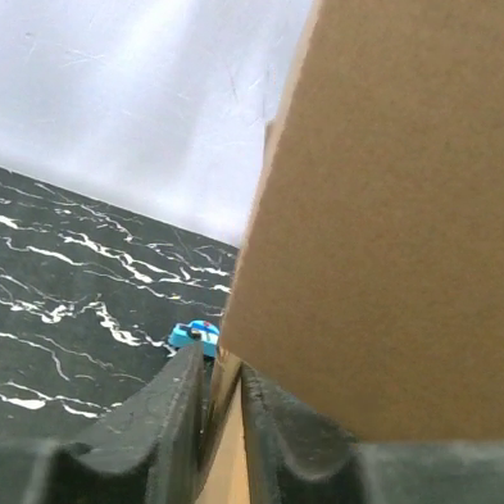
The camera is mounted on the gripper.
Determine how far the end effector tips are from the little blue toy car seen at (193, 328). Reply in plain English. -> That's about 0.374 meters.
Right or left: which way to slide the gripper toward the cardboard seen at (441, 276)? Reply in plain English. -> Confirmed: right.
